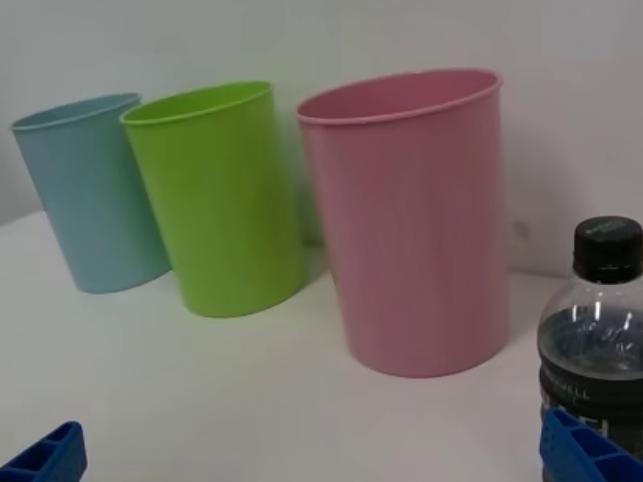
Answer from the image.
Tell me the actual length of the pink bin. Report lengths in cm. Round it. 26 cm
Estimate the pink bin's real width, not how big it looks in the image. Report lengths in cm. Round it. 14 cm
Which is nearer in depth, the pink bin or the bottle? the bottle
